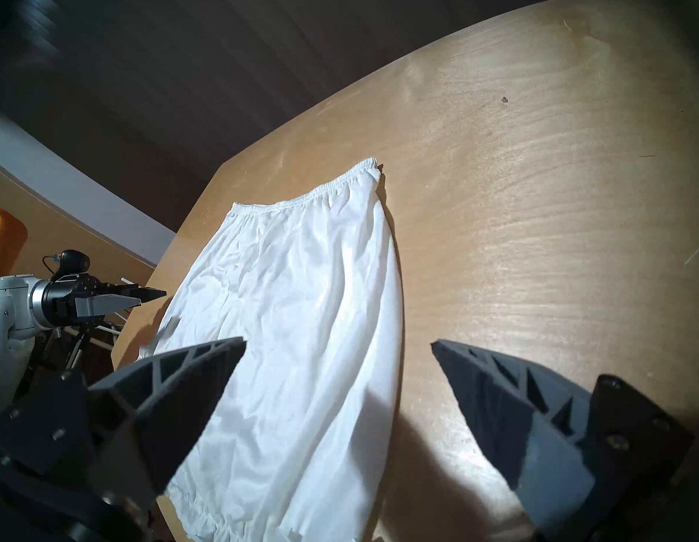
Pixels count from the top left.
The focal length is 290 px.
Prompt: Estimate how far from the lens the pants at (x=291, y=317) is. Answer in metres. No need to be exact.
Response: 0.22 metres

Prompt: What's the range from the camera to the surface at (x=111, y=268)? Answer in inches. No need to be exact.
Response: 54 inches

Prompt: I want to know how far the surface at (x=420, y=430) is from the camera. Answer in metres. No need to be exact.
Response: 0.13 metres

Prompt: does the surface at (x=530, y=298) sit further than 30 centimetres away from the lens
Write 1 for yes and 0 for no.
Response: 0

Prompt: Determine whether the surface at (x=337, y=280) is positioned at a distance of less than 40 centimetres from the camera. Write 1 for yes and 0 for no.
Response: 1

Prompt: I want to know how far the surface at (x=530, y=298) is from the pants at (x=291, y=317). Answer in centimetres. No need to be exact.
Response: 16 centimetres

